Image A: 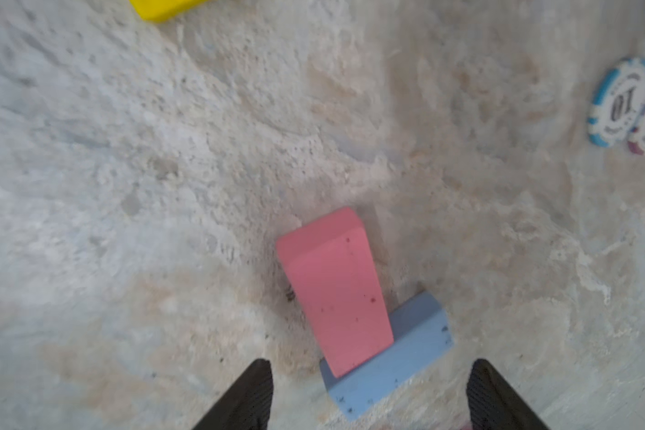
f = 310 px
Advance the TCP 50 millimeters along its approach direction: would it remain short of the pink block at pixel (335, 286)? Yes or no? no
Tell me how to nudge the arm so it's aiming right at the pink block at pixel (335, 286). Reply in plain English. Correction is 11 millimeters to the left and 15 millimeters up.
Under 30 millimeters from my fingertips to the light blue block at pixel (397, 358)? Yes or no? no
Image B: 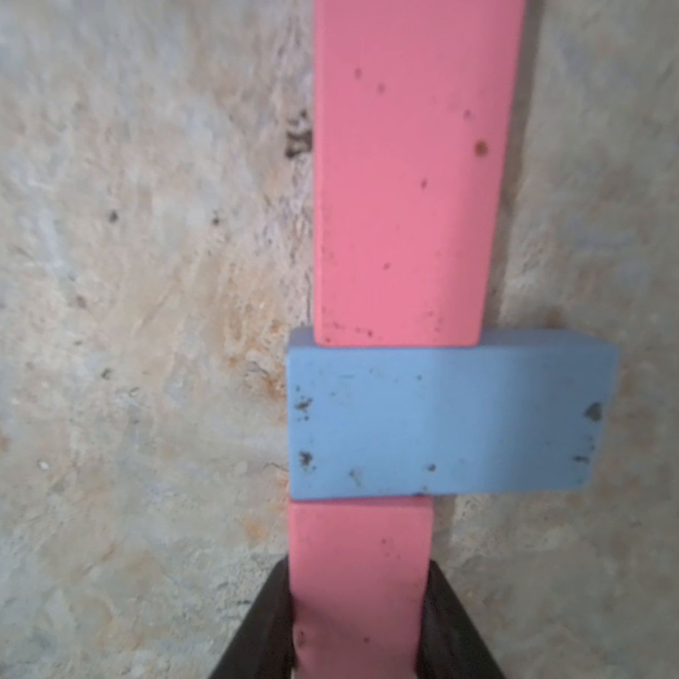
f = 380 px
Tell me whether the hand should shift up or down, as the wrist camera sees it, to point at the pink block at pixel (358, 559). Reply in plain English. It's up.
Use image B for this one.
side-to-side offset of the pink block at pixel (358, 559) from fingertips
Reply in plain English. 1 millimeter to the right to line up with the pink block at pixel (358, 559).
